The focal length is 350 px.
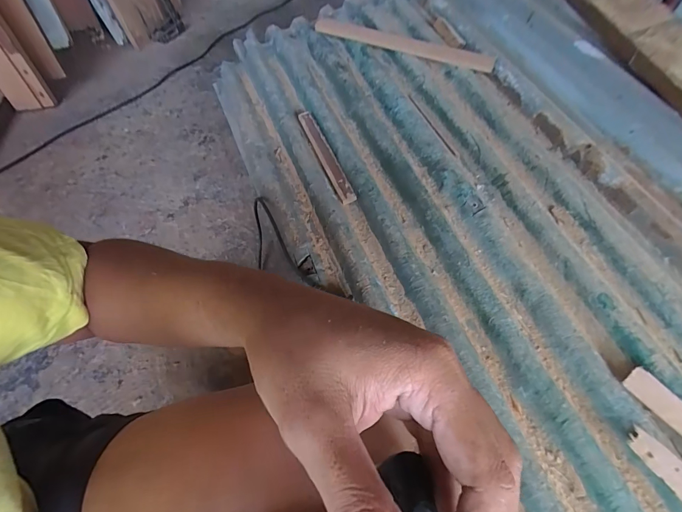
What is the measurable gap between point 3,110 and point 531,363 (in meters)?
1.694

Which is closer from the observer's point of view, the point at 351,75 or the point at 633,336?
the point at 633,336

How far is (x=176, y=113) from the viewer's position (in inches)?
48.35

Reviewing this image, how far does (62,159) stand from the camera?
1107 millimetres

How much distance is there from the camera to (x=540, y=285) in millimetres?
595

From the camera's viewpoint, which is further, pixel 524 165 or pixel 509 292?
pixel 524 165

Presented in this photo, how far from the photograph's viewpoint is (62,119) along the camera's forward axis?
4.037ft

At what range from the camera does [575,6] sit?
0.859 m

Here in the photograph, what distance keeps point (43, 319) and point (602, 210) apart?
0.798 metres

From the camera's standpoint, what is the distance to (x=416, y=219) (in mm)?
677

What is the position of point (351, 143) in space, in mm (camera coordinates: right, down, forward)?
(22, -242, 764)

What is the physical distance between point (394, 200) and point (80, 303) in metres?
0.550

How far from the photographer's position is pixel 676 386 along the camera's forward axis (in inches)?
19.70

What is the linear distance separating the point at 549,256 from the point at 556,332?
0.460ft

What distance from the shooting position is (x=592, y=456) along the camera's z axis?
18.52 inches

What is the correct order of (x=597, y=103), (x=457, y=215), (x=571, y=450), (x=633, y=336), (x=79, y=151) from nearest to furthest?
(x=571, y=450) < (x=633, y=336) < (x=457, y=215) < (x=597, y=103) < (x=79, y=151)

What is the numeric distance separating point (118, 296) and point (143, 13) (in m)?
1.852

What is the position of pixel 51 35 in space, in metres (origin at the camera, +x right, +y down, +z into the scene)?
(-1.129, -0.859, 1.381)

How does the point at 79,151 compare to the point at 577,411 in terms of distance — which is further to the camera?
the point at 79,151

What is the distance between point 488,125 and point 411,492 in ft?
2.484

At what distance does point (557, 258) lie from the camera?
616 millimetres

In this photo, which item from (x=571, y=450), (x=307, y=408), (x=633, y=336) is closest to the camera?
(x=307, y=408)

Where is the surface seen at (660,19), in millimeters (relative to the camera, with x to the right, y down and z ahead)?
(654, -485, 725)
